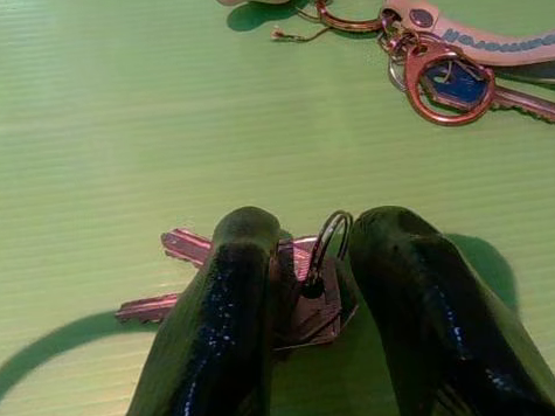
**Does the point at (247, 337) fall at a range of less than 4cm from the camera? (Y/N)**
N

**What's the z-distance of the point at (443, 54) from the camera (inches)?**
It's about 5.2in away.

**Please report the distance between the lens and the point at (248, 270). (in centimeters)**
It's about 8.1cm away.

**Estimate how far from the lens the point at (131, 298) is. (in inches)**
Roughly 4.4in.

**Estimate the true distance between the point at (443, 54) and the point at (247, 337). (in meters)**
About 0.105m, straight-line.

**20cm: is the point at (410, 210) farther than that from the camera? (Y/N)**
N

